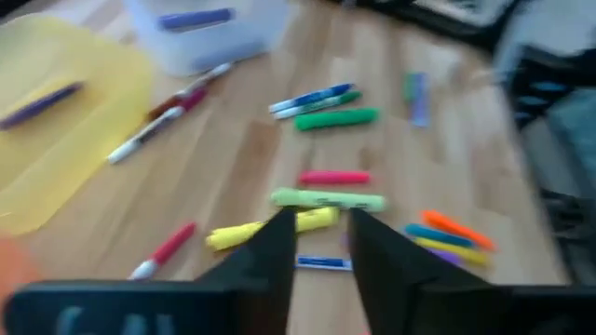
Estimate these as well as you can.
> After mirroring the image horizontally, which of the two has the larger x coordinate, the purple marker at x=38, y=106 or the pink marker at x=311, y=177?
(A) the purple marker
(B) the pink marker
(A) the purple marker
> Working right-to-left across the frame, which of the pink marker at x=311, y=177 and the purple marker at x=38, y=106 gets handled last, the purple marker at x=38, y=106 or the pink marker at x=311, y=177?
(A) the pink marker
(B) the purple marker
(B) the purple marker
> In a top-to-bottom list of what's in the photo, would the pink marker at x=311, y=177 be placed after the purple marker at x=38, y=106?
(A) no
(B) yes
(B) yes
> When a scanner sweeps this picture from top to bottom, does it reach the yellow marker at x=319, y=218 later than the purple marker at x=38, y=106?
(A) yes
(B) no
(A) yes
